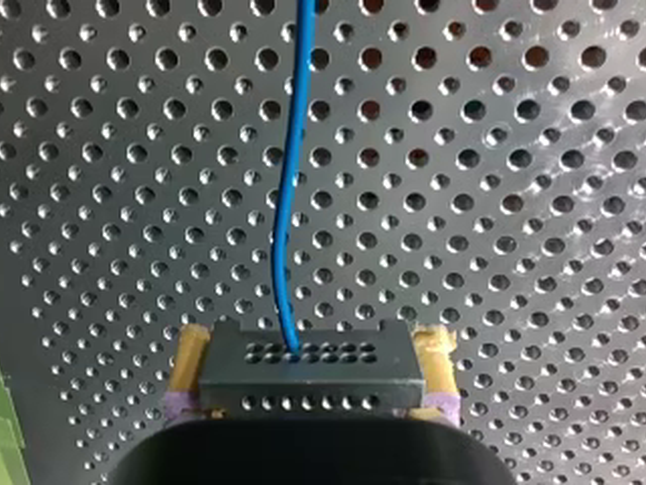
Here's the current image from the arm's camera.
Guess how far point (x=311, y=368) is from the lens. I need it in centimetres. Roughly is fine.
11
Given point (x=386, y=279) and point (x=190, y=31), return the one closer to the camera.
point (x=190, y=31)
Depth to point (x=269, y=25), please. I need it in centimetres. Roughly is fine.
23
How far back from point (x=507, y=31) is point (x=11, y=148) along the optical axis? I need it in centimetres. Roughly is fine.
4
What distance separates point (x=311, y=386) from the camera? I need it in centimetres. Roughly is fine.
11
